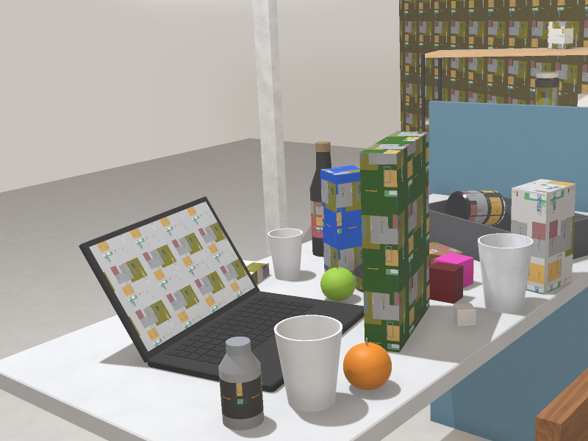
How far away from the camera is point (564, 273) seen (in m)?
1.436

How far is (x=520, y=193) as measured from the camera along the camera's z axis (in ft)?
4.573

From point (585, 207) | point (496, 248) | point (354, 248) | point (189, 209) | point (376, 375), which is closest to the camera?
point (376, 375)

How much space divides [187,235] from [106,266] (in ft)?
0.652

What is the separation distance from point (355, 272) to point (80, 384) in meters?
0.536

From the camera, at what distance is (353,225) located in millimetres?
1502

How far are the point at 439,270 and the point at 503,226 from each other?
18.50 inches

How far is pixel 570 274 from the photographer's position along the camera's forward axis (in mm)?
1451

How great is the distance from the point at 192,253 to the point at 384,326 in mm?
358

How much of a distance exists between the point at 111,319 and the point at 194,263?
0.176m

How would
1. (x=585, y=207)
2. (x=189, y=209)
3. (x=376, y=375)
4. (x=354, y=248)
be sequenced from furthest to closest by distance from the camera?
(x=585, y=207)
(x=354, y=248)
(x=189, y=209)
(x=376, y=375)

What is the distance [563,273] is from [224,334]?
0.610m

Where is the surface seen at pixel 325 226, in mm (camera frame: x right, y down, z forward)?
(60, 12, 1536)

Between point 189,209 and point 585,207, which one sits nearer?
point 189,209

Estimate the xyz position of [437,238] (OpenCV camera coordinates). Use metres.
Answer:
(0.297, 0.037, 1.688)

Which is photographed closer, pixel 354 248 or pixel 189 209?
pixel 189 209

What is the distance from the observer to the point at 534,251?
4.578 ft

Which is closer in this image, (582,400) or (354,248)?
(582,400)

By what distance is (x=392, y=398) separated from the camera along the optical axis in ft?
3.480

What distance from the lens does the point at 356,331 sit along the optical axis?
128.0cm

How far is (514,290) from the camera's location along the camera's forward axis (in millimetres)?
1313

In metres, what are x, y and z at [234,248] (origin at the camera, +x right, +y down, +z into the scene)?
(-0.106, 0.049, 1.452)

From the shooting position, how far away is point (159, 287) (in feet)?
4.159
